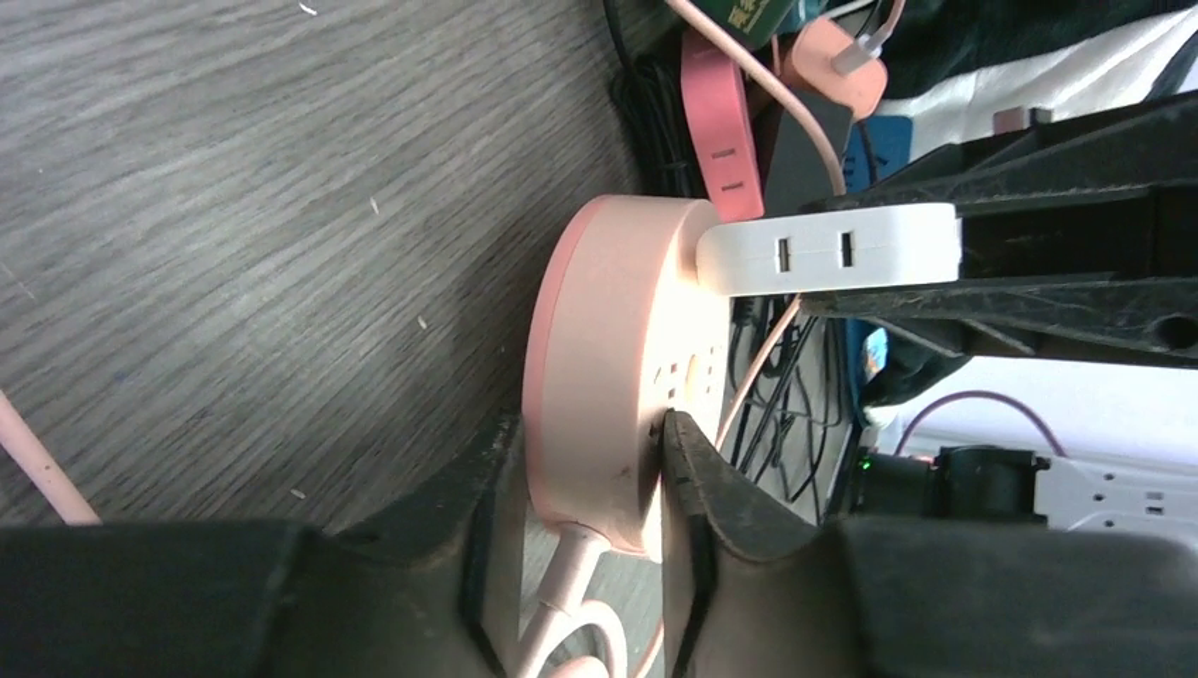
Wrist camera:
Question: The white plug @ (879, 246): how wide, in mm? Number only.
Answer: 15

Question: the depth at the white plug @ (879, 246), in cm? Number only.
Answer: 12.3

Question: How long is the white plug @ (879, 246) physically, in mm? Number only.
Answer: 54

